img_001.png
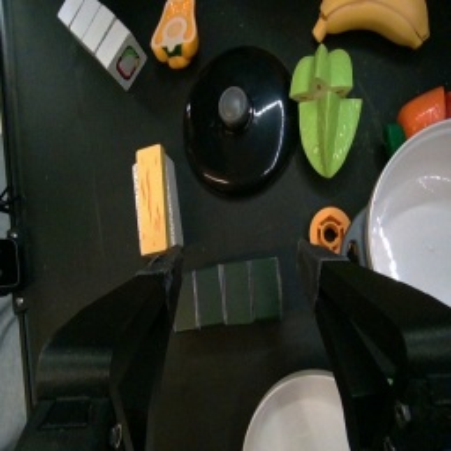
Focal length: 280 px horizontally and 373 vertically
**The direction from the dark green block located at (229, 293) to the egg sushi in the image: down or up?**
up

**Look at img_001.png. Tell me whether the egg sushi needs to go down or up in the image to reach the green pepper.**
up

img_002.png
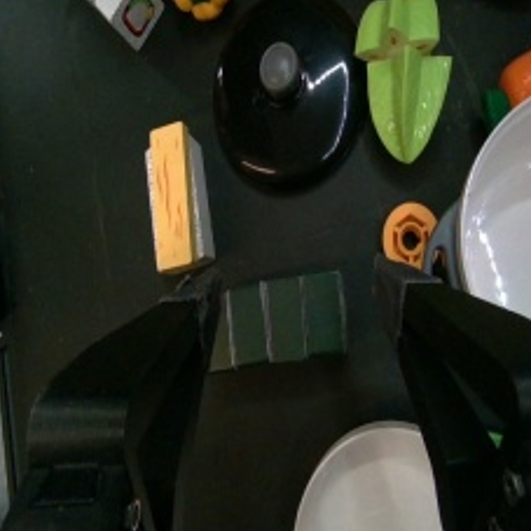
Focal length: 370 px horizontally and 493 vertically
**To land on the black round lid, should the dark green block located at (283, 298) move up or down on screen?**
up

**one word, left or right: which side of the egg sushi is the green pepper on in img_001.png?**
right

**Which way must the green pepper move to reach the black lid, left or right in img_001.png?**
left

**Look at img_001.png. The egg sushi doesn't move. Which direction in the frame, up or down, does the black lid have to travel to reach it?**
down

